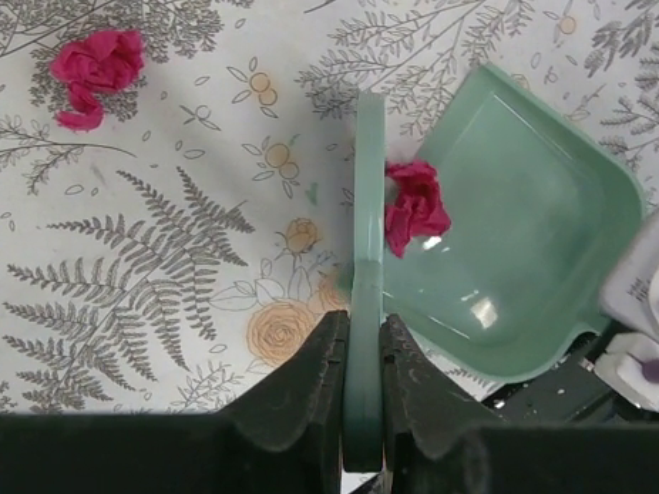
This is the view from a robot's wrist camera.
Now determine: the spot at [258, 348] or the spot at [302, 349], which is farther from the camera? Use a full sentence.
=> When the spot at [258, 348] and the spot at [302, 349] are compared by camera distance, the farther is the spot at [258, 348].
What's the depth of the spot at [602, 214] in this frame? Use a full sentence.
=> The spot at [602, 214] has a depth from the camera of 31.4 cm.
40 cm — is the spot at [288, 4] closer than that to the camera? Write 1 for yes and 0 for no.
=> 1
